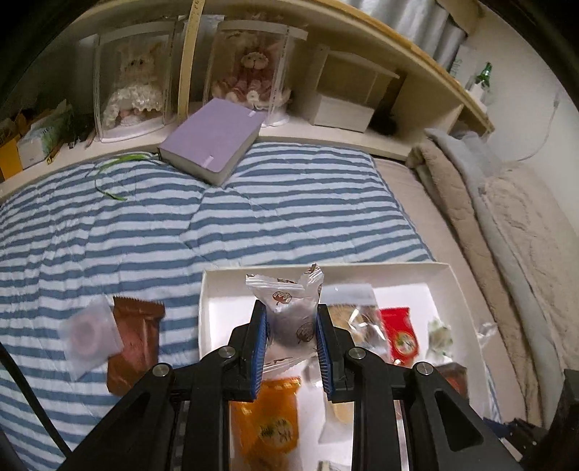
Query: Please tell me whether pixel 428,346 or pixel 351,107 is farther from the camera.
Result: Pixel 351,107
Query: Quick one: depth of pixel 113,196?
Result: 19 cm
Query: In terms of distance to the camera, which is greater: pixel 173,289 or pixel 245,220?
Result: Pixel 245,220
